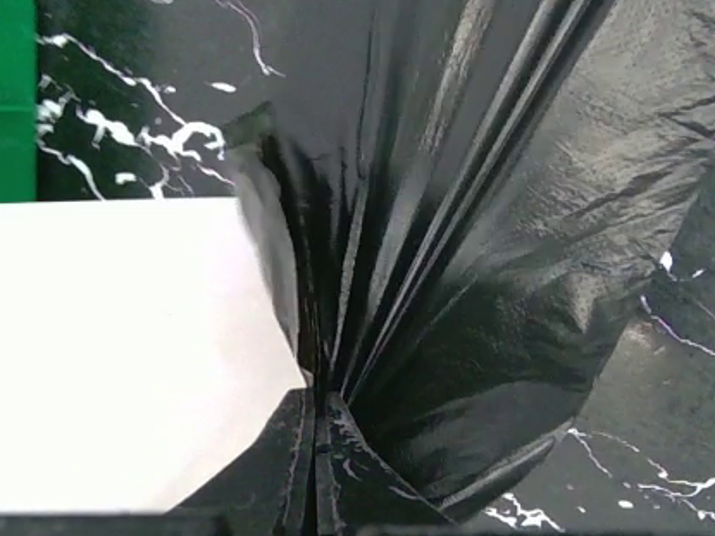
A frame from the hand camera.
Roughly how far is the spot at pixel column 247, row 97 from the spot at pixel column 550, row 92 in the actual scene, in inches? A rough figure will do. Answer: approx. 5 inches
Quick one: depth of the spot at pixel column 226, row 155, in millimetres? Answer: approx. 249 millimetres
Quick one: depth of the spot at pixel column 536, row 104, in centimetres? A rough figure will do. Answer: approx. 21 centimetres
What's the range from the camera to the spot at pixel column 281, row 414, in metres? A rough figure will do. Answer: approx. 0.12 metres
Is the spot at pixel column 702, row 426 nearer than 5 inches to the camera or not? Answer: no
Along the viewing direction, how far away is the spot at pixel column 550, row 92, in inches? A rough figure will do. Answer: approx. 8 inches
